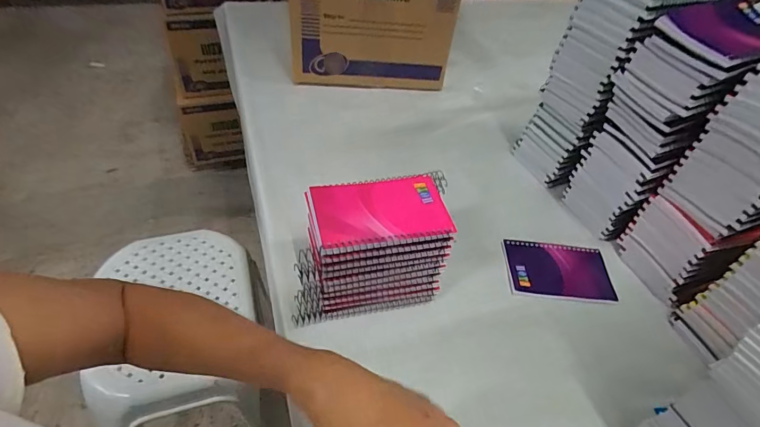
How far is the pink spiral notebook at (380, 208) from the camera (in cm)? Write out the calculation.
Opposite edges: (309, 222), (446, 207)
Actual size ~ 13.3 cm
Size in pixels = sqrt((446 - 309)**2 + (222 - 207)**2) = 138 px
Focal length ~ 420 px
Distance from the camera = focal length * actual size / size in pixels = 420 * 13.3 / 138 = 40.5 cm
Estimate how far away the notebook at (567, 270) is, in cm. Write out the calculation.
Opposite edges: (503, 241), (618, 301)
Actual size ~ 16.2 cm
Size in pixels = sqrt((618 - 503)**2 + (301 - 241)**2) = 130 px
Distance from the camera = focal length * actual size / size in pixels = 420 * 16.2 / 130 = 52.3 cm
